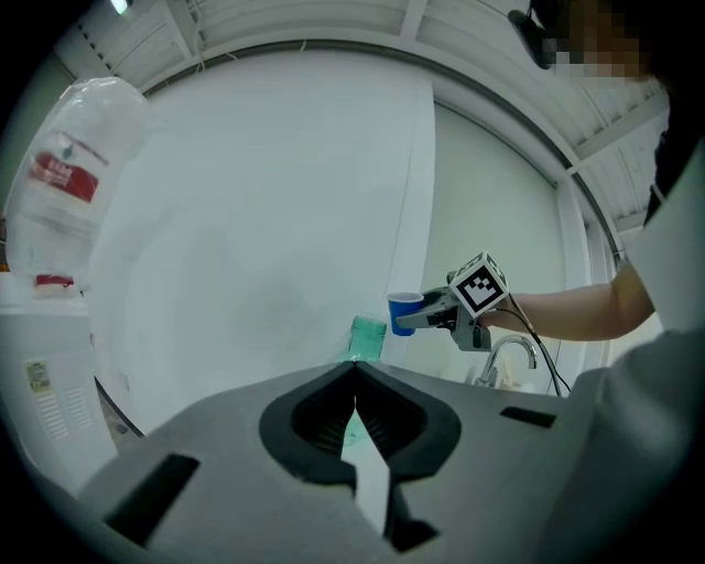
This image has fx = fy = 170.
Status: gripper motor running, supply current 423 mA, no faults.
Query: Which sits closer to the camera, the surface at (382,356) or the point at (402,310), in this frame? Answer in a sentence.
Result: Of the two, the surface at (382,356) and the point at (402,310), the one nearest the camera is the point at (402,310).
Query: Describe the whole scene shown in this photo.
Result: A wide-angle view looks past a gripper's dark jaws toward a large white wall or panel under a white ceiling with beams. On the right, a person reaches in with a second gripper, near a curved metal faucet. A clear plastic bag sits on top of a white appliance-like box on the left.
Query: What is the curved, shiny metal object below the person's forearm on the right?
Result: A faucet
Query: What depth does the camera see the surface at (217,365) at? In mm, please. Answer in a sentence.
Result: From where the picture was taken, the surface at (217,365) is about 359 millimeters away.
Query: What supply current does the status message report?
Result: 423 mA
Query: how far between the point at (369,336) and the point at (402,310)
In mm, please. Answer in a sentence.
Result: The point at (369,336) and the point at (402,310) are 84 millimeters apart.
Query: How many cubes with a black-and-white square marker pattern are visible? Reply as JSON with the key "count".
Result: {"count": 1}
